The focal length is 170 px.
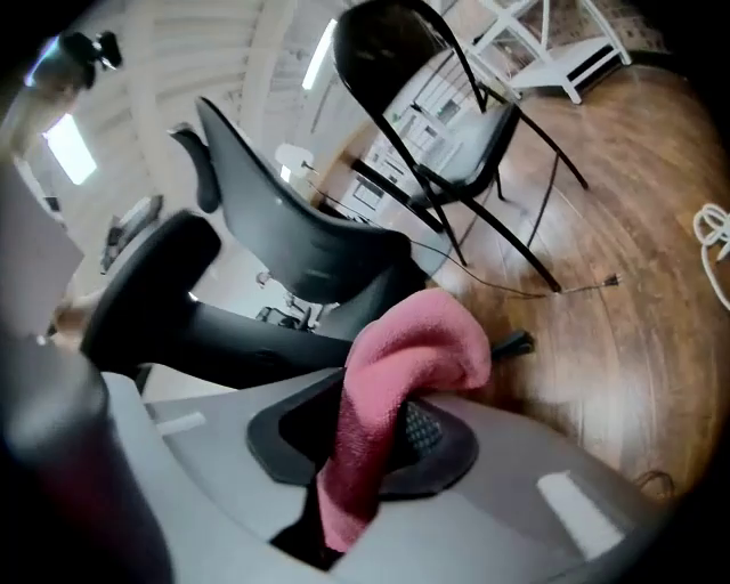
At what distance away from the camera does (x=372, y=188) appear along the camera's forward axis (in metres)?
4.826

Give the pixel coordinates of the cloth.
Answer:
(403, 371)

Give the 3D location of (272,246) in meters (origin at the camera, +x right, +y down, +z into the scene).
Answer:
(-0.249, -0.105, 0.416)

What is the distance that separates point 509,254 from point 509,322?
0.290m

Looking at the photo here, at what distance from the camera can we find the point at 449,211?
112.2cm

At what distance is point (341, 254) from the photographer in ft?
1.009

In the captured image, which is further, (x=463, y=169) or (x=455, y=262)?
(x=455, y=262)

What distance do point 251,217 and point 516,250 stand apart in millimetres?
901

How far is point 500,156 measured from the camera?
0.271 metres

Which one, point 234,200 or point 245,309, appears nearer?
point 234,200

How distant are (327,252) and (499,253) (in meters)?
0.711

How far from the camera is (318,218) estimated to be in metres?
0.246

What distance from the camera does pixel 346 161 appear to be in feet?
2.192

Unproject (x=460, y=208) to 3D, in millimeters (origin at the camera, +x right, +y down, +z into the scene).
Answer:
(635, -530, 1020)

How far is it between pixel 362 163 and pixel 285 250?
0.824 meters

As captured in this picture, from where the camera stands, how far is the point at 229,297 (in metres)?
3.358

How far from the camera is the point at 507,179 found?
2.344ft

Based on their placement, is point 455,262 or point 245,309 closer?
point 455,262
